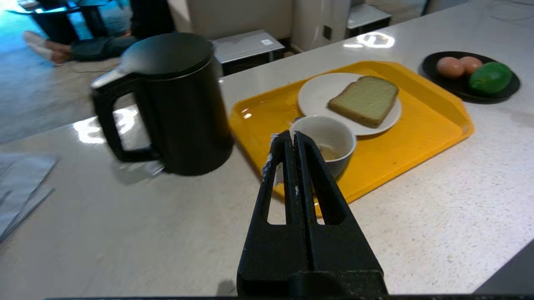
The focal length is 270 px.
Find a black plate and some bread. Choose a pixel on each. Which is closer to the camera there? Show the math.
Black plate: at (455, 86), depth: about 61.7 cm
Bread: at (364, 102), depth: about 55.0 cm
Depths: 55.0 < 61.7
Answer: bread
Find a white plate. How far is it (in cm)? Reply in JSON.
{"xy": [325, 86], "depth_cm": 61.0}
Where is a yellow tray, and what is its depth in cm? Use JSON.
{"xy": [432, 127], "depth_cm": 53.6}
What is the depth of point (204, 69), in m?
0.361
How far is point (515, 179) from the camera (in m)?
0.445
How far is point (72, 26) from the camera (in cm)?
253.2
